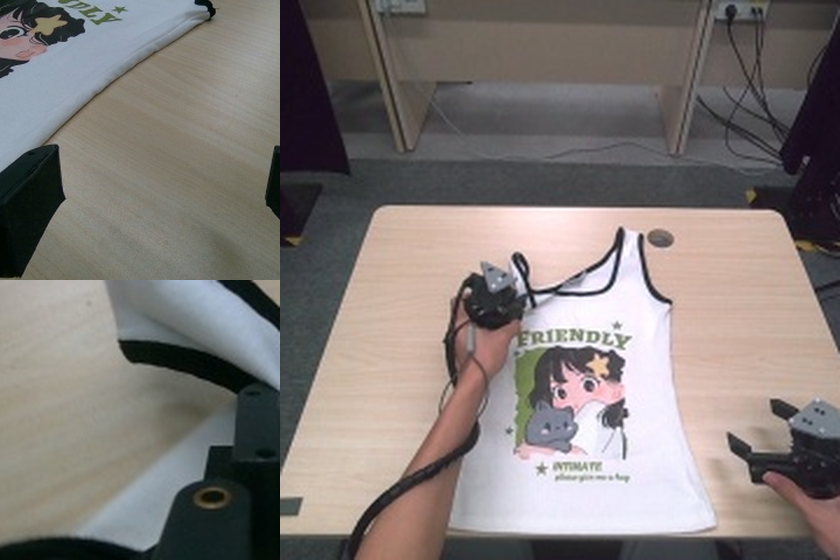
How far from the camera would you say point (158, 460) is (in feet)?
0.500

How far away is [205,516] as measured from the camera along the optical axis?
67 millimetres

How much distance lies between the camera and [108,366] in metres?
0.180

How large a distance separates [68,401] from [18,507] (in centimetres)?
3.8

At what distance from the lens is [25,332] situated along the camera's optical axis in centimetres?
20.0

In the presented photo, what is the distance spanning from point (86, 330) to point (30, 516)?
0.245ft

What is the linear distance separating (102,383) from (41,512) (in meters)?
0.047

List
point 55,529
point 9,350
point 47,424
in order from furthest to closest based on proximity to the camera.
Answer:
point 9,350
point 47,424
point 55,529

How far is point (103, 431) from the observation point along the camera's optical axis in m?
0.164

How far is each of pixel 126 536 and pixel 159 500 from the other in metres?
0.014

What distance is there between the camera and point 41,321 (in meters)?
0.202

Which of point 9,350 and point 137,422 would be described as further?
point 9,350

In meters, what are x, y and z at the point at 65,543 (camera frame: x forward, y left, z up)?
(0.129, 0.017, -0.030)

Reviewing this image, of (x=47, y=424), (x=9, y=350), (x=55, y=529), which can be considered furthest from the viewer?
(x=9, y=350)

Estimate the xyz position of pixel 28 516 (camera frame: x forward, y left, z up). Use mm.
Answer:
(152, 30, -27)

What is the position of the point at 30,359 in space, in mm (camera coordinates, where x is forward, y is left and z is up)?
(190, 38, 22)

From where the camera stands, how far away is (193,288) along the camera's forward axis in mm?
110

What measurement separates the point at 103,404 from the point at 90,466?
2.4cm

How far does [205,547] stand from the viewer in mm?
61

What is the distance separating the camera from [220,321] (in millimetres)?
109

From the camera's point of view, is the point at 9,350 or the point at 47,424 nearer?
the point at 47,424
